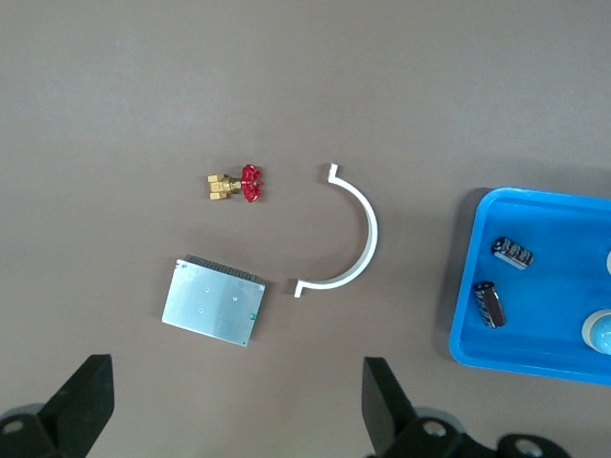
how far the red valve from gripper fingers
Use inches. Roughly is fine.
17 in
